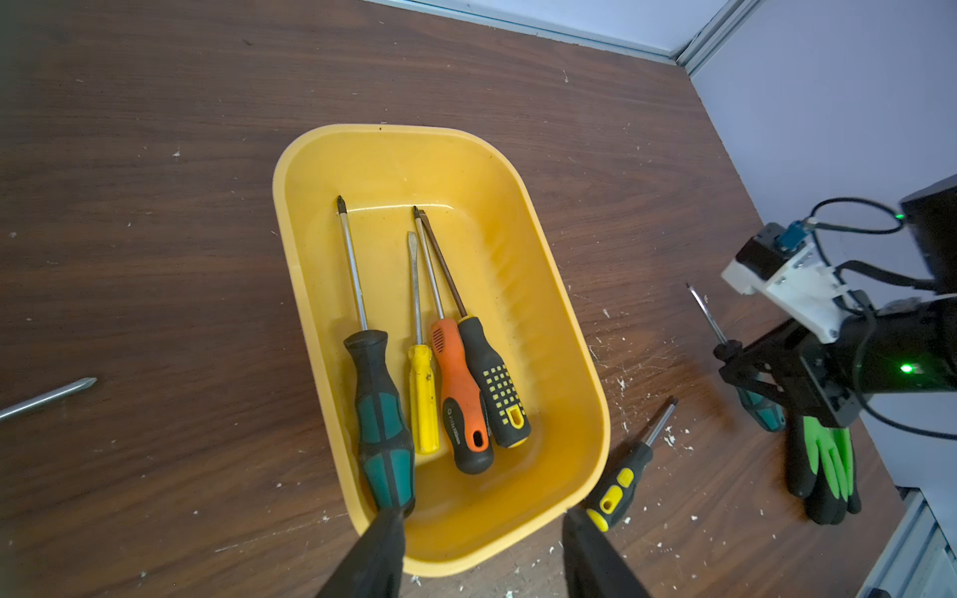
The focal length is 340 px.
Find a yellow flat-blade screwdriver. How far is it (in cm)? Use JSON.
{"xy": [423, 407], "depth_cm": 22.4}
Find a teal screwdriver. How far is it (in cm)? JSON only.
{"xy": [387, 453], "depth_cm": 19.3}
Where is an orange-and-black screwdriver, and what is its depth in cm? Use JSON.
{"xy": [463, 409], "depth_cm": 22.0}
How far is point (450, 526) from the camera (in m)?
0.201
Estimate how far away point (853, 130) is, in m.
0.465
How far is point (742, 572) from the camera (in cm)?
31.4
